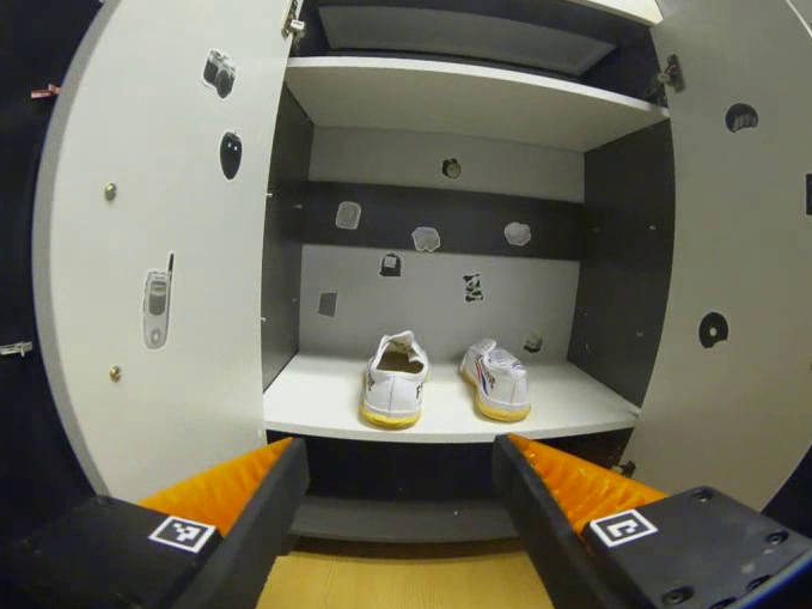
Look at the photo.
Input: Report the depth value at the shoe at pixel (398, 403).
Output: Roughly 38.7 cm.
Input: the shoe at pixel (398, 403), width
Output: Roughly 6.4 cm.
